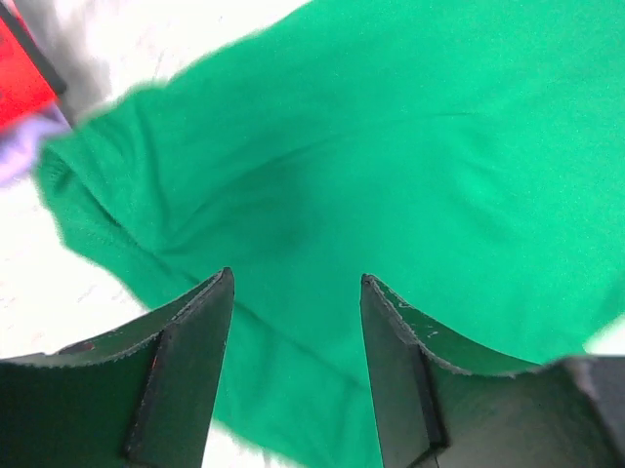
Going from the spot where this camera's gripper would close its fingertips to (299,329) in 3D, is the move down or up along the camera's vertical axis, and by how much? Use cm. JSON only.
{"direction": "down", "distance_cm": 4.2}

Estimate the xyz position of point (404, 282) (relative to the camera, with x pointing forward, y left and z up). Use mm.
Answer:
(260, -64, -31)

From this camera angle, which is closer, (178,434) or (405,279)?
(178,434)

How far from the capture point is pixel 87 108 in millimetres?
203

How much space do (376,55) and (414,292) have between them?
157mm

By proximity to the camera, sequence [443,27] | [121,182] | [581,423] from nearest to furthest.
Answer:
[581,423]
[121,182]
[443,27]

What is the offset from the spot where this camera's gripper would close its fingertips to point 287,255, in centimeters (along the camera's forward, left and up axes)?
(9.0, 0.9, 0.6)

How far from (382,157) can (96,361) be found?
21.1cm

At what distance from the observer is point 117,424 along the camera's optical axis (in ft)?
0.210

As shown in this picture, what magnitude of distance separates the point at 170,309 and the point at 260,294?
5.30 inches

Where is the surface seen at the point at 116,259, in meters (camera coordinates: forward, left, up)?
(0.216, 0.111, -0.013)

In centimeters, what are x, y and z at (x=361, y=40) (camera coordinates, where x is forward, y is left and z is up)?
(23.0, -3.1, 11.9)

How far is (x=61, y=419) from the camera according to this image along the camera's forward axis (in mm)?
55

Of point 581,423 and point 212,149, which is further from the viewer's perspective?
point 212,149

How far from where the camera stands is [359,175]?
9.55 inches

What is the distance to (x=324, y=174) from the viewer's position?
0.779ft

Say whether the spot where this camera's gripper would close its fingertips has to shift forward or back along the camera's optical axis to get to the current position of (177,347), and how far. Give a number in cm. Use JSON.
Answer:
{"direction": "back", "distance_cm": 5.9}

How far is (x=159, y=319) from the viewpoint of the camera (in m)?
0.095

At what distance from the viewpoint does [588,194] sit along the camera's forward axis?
11.33 inches

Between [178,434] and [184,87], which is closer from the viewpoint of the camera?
[178,434]

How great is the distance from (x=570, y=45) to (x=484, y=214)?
13.2cm

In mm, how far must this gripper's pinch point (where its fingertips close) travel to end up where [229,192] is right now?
97

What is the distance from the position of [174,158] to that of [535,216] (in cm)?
25.2

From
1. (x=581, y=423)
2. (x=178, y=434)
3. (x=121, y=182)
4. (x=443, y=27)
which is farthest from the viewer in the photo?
(x=443, y=27)

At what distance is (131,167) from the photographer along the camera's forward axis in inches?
8.23

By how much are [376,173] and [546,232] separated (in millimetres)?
145

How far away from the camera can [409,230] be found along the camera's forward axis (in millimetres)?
256
